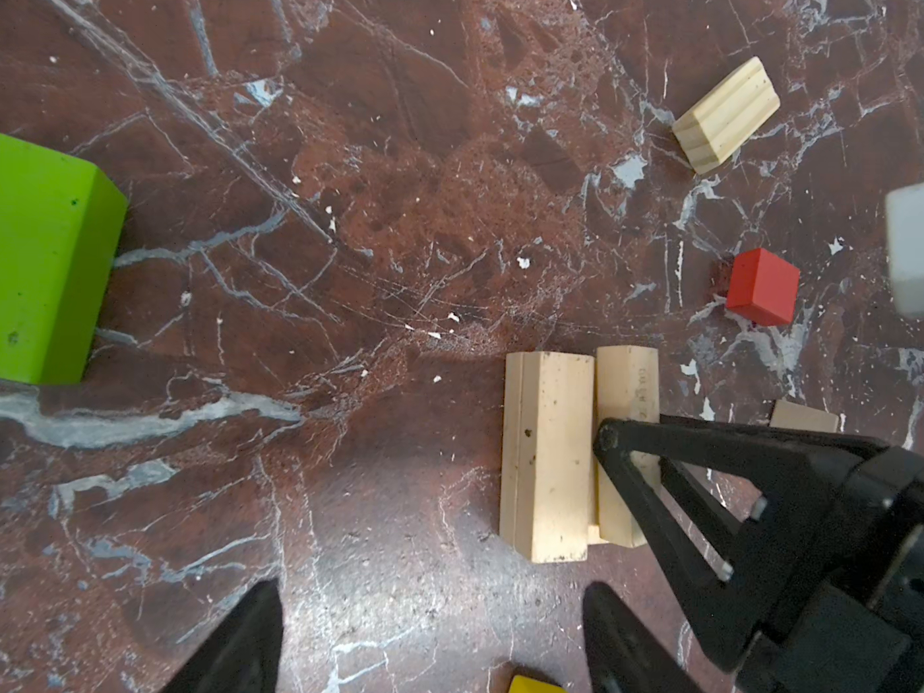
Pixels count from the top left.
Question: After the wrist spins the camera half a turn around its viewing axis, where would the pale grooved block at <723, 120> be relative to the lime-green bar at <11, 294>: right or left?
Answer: left

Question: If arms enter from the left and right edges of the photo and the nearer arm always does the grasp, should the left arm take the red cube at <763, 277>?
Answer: no

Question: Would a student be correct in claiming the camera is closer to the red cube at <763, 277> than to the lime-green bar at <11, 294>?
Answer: no

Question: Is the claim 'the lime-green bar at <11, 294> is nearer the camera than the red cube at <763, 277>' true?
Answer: yes

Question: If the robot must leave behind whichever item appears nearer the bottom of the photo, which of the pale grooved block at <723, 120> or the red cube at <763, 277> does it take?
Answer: the pale grooved block

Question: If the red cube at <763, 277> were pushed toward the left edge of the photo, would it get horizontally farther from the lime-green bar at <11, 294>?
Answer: no

